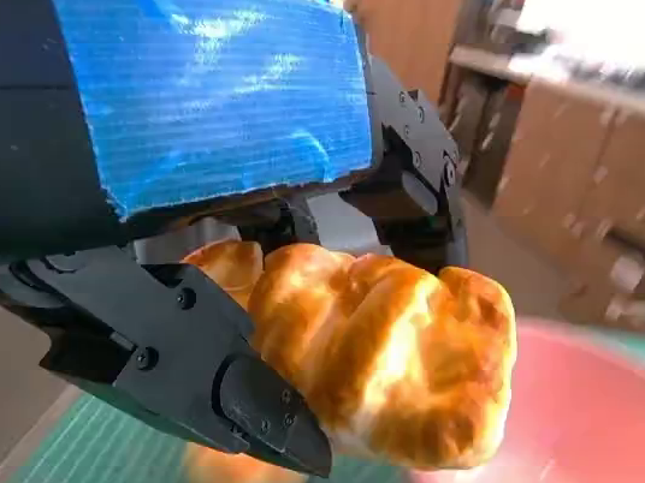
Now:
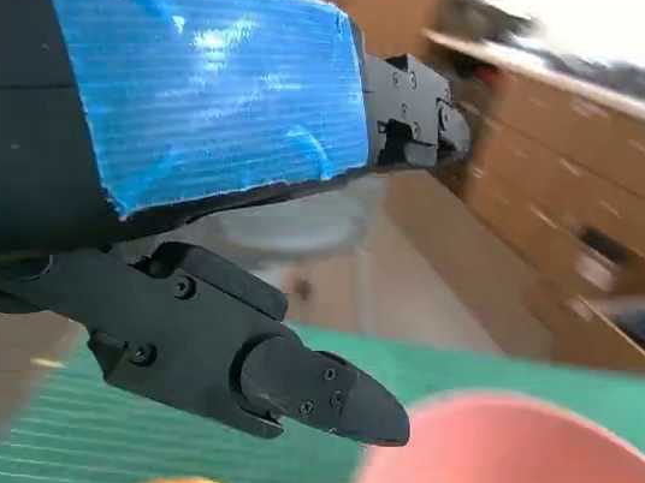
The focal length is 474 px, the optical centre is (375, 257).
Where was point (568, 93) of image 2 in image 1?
[591, 102]
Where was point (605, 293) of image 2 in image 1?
[637, 296]
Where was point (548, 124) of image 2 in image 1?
[572, 134]
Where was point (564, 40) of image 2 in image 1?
[585, 53]
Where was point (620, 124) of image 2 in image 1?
[644, 129]
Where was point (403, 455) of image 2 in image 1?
hidden
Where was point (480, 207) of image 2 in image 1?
[508, 219]
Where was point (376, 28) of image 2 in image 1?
[399, 52]
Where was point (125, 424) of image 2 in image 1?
hidden
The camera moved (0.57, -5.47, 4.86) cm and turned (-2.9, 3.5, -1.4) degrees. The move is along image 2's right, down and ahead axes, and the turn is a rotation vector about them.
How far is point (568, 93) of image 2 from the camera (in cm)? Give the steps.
Match in image 1: (591, 102)
Lens distortion: small
Without the rotation = (591, 102) rotated by (2.9, -3.5, 1.4) degrees = (564, 84)
Disparity in y = 84 − 93 = -9 px, too small to triangulate
Depth ≈ 207.2 cm
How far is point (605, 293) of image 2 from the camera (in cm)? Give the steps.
Match in image 1: (637, 296)
Lens distortion: small
Without the rotation = (637, 296) rotated by (2.9, -3.5, 1.4) degrees = (599, 277)
Disparity in y = 277 − 293 = -16 px
Pixels from centre = 277 − 257 = 20 px
Depth = (focal length × move down − pixels from centre × move ahead) ÷ disparity = (474 × (-5.47) − 20 × 4.86) ÷ (-16) = (-2592.78 − 97.2) ÷ (-16) = -2689.98 ÷ (-16) = 168.1 cm
